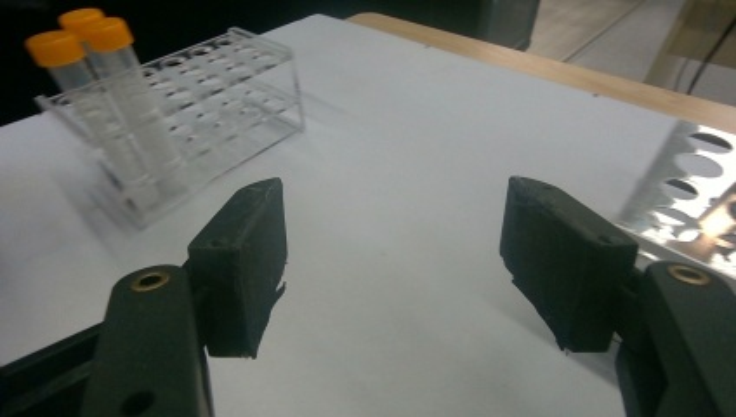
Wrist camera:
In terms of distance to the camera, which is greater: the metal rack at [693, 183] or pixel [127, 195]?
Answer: Pixel [127, 195] is the more distant one.
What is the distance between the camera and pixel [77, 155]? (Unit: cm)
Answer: Estimated at 32.2 cm.
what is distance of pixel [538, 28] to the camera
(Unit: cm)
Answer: 230.9 cm, roughly.
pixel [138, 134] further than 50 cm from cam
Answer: No.
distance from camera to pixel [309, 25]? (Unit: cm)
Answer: Maybe 53.0 cm.
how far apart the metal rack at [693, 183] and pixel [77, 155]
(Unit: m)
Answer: That's roughly 0.426 m.
